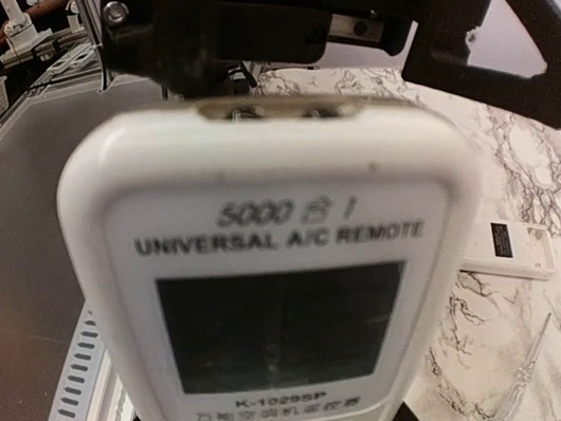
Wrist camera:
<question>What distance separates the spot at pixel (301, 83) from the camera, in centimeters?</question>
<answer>Approx. 51.7 centimeters.</answer>
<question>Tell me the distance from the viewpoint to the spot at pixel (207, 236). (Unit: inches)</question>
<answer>Approx. 1.4 inches.</answer>
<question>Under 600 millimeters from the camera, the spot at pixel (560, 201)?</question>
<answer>Yes.</answer>
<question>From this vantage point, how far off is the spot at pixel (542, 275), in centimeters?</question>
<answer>Approx. 26.1 centimeters.</answer>
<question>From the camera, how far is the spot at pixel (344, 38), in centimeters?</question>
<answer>Approx. 12.8 centimeters.</answer>
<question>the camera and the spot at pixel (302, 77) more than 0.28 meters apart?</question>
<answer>Yes.</answer>
